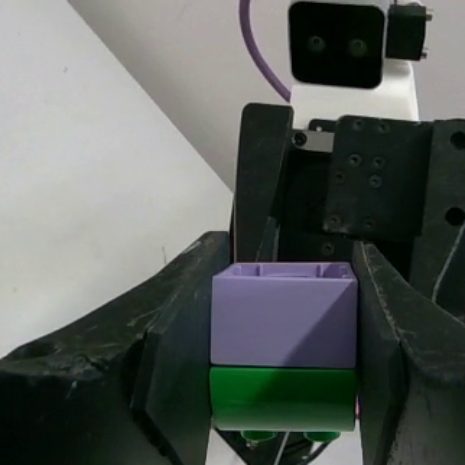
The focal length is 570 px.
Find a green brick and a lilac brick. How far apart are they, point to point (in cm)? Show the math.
Green brick: pixel (254, 399), depth ≈ 12.0 cm
Lilac brick: pixel (279, 314), depth ≈ 12.1 cm
Offset across the image ≈ 1.9 cm
Depth offset = 12.1 - 12.0 = 0.1 cm
Straight-line distance = √(offset across the image² + depth offset²) = √(1.9² + 0.1²) = 1.9 cm
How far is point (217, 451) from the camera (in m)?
0.515
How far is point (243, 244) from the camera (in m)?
0.198
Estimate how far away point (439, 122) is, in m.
0.224
